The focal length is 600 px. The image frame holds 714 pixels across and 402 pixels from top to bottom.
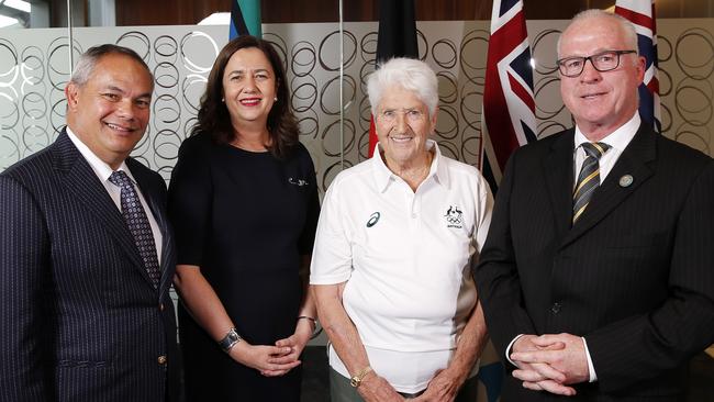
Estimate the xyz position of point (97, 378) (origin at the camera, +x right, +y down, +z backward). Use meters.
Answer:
(-0.75, 0.51, -1.72)

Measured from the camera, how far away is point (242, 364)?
2.39 m

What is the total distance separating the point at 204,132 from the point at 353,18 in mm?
2061

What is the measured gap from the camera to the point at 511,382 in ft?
6.30

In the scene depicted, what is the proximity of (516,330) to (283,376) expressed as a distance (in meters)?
1.07

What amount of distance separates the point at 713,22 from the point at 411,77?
9.88 feet

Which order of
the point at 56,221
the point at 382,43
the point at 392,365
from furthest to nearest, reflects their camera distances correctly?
1. the point at 382,43
2. the point at 392,365
3. the point at 56,221

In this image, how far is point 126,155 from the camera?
1952 mm

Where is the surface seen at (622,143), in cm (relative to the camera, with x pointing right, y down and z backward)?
(79, -17, -178)

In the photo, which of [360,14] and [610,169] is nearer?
[610,169]

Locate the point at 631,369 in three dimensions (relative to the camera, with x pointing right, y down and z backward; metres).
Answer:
(0.73, 0.45, -1.59)

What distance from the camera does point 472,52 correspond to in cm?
411

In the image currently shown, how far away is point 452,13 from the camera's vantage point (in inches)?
164

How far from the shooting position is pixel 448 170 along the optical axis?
7.31 feet

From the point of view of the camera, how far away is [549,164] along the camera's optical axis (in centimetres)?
190

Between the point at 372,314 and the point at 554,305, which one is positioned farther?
the point at 372,314

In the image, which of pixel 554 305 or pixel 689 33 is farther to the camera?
pixel 689 33

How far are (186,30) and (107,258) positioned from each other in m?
2.82

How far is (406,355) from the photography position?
208cm

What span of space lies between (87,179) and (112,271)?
0.28m

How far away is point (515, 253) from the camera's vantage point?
1.89 meters

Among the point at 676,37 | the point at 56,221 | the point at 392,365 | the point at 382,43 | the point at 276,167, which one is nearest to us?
the point at 56,221

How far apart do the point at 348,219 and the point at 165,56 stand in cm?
262
